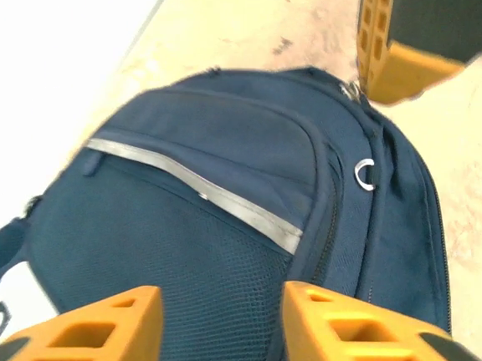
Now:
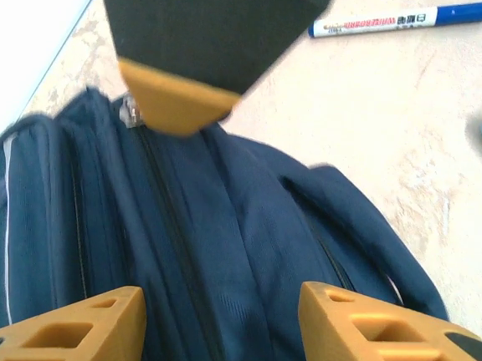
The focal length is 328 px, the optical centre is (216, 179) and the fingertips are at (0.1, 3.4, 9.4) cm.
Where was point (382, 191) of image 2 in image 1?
[450, 201]
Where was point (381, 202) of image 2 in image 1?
[451, 211]
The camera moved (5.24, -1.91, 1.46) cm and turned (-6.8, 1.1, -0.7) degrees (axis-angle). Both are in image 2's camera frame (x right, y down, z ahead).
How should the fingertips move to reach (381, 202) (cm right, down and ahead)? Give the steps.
In image 1: (451, 211)
Lens distortion: small
Without the rotation = (451, 211) rotated by (6.8, -1.1, 0.7) degrees = (440, 175)
Parallax in x = 440 − 381 = 59 px
Pixels from centre = 440 − 216 = 224 px
Depth = (focal length × move right − pixels from centre × move ahead) ÷ parallax = (328 × 5.24 − 224 × 1.46) ÷ 59 = (1718.72 − 327.04) ÷ 59 = 1391.68 ÷ 59 = 23.6 cm
Right of the camera = (x − centre x) × depth ÷ focal length = (381 − 216) × 23.6 ÷ 328 = 11.9 cm
Down from the camera = (y − centre y) × depth ÷ focal length = (202 − 179) × 23.6 ÷ 328 = 1.7 cm
Offset = (right, down, depth) − fingertips = (11.9, 1.7, 23.6) − (0.1, 3.4, 9.4) = (11.8, -1.7, 14.2) cm
If I closed now, would that point be between the fingertips? no
